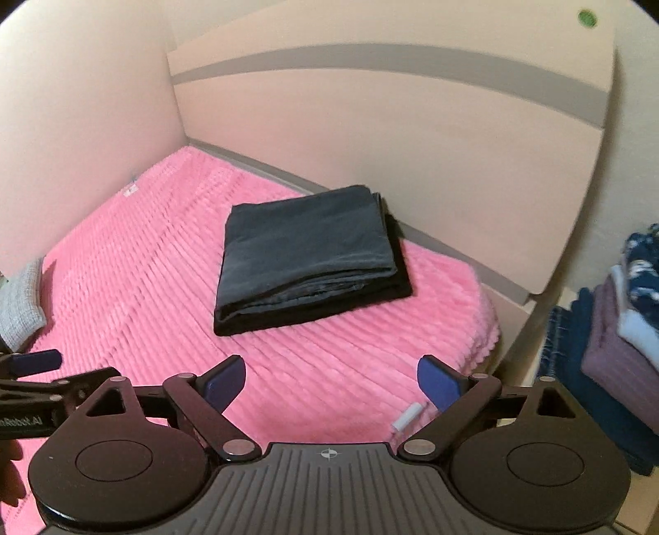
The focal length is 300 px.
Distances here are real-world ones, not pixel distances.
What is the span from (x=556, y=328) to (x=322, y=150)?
629 millimetres

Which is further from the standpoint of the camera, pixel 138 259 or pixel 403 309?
pixel 138 259

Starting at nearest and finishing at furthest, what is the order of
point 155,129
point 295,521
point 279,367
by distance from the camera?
point 295,521
point 279,367
point 155,129

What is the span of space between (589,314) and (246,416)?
1.938 feet

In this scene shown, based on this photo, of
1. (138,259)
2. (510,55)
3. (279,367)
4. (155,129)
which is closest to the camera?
(510,55)

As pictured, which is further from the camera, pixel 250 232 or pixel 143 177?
pixel 143 177

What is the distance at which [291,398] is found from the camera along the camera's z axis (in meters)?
0.47

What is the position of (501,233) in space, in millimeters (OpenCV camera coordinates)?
(302, -84, 462)

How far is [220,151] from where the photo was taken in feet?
3.63

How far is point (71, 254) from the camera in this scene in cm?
90.8

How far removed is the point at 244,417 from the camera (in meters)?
0.46

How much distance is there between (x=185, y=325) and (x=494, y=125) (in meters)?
0.68

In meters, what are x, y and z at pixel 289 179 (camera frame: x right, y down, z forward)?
(-0.107, -0.306, 0.867)

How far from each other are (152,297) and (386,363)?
0.58 m

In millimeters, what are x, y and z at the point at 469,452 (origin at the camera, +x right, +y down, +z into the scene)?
(30, 36, 52)

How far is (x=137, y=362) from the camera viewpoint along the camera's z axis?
572mm

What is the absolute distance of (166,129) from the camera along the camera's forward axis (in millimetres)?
1167

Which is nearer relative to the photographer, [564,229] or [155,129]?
[564,229]

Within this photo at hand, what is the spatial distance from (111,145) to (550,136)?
4.896ft

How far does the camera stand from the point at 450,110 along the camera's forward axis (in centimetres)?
39.3

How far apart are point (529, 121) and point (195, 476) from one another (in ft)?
1.50

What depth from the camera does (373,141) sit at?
55.9 cm

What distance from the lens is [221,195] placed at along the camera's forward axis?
89.4 cm
